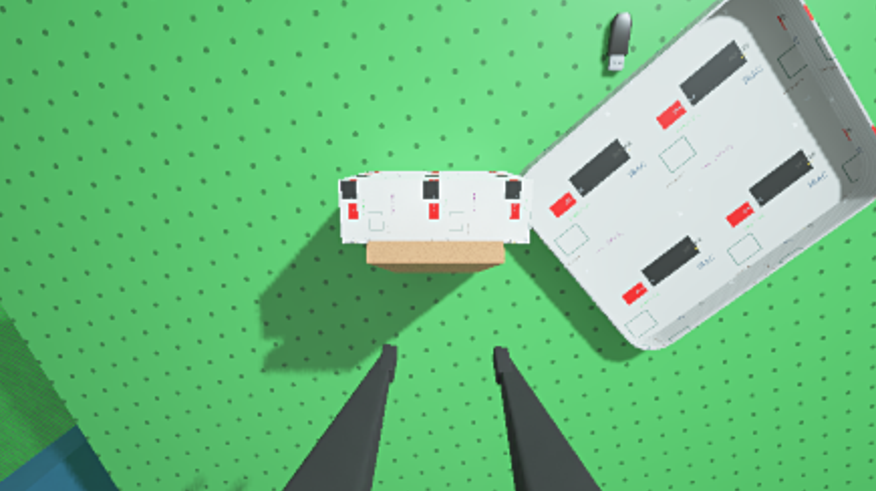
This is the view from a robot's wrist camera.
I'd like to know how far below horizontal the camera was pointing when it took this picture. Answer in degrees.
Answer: ~77°
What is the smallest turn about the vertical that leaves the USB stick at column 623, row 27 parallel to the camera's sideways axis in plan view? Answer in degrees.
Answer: ~88°
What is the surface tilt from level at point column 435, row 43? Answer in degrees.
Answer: ~0°
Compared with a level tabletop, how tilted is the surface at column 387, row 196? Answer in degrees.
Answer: ~0°
